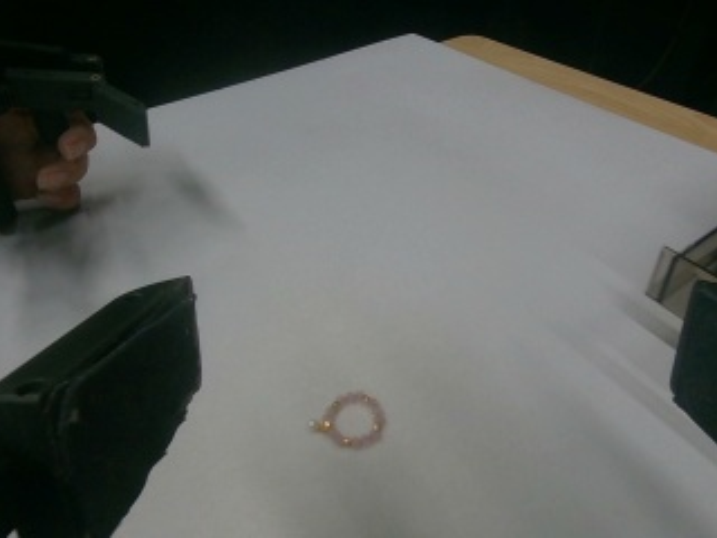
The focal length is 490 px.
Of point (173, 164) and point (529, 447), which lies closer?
point (529, 447)

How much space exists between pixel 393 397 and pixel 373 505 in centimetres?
4.9

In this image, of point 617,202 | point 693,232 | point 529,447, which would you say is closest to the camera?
point 529,447

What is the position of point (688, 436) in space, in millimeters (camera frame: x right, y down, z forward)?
(139, 70, 197)

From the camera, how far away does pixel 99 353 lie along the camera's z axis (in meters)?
0.065

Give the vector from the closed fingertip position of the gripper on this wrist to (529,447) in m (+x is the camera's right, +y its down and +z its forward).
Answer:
(0.057, 0.069, 0.089)

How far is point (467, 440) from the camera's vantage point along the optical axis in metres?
0.206

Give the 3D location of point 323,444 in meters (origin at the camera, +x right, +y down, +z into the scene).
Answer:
(-0.015, 0.076, 0.212)

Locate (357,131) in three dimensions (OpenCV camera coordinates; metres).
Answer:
(0.000, -0.118, 0.419)

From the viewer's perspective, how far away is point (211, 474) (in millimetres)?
207

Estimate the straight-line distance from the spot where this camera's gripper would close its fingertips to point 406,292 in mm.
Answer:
162

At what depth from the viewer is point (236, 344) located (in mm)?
257

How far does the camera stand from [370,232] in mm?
316

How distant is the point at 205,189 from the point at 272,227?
3.05 inches

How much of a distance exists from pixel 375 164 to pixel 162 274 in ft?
0.566

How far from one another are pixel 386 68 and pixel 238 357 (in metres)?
0.383

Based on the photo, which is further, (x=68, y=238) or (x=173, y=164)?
(x=173, y=164)

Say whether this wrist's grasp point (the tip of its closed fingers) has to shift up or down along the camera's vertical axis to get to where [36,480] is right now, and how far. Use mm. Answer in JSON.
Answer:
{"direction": "down", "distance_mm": 18}

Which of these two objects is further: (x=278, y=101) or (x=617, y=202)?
(x=278, y=101)

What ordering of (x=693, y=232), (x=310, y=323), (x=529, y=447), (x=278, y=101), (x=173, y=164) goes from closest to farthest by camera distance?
(x=529, y=447)
(x=310, y=323)
(x=693, y=232)
(x=173, y=164)
(x=278, y=101)

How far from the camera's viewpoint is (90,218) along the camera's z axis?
1.156 feet

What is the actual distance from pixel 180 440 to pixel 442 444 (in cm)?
11.5

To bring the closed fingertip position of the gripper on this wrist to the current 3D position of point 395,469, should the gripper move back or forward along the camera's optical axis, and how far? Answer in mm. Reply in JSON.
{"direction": "forward", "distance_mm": 88}

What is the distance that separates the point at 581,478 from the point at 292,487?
0.117m

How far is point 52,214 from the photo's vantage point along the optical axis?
0.361 meters

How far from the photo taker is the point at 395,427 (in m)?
0.214

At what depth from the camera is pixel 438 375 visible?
23.2 centimetres
